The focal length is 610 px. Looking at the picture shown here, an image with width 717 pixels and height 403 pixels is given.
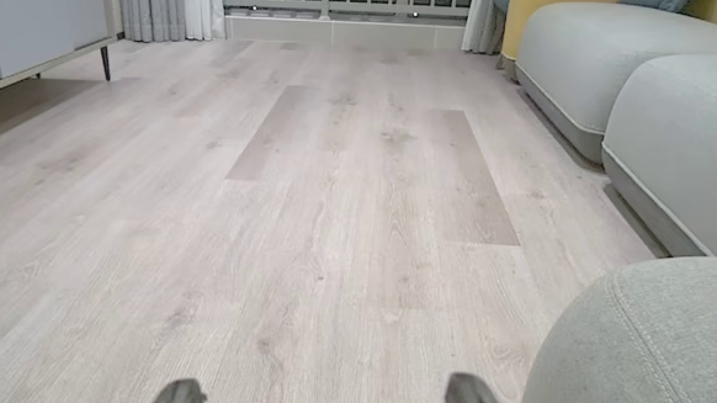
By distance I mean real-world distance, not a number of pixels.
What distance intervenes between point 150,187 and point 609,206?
1194mm

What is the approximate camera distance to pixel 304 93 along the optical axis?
9.065 ft

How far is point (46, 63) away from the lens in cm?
213.4

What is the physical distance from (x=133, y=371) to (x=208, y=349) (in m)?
0.12

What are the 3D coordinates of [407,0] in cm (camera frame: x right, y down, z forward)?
(30.7, -128.3, 426.3)

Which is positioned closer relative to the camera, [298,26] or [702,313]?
[702,313]

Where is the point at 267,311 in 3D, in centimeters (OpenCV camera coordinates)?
(-16.2, 19.8, 108.1)

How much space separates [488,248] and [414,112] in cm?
121.3

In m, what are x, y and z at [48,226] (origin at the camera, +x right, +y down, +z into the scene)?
(-0.708, 0.055, 1.367)

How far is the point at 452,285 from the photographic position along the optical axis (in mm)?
1210

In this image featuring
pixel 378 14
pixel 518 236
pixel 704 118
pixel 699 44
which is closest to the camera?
pixel 704 118

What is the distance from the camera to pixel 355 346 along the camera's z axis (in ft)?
3.25

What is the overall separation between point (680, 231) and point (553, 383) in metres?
0.88

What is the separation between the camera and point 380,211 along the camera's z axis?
1.54m

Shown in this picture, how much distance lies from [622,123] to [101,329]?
1.34 m

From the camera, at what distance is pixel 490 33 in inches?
155.71

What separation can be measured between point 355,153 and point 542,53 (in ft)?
3.15

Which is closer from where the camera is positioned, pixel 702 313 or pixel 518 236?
pixel 702 313

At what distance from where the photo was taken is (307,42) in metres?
4.04

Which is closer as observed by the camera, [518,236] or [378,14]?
[518,236]

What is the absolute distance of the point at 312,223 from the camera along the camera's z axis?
1463 mm

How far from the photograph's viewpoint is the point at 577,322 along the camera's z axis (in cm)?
52.0

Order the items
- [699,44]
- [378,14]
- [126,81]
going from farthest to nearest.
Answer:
[378,14], [126,81], [699,44]
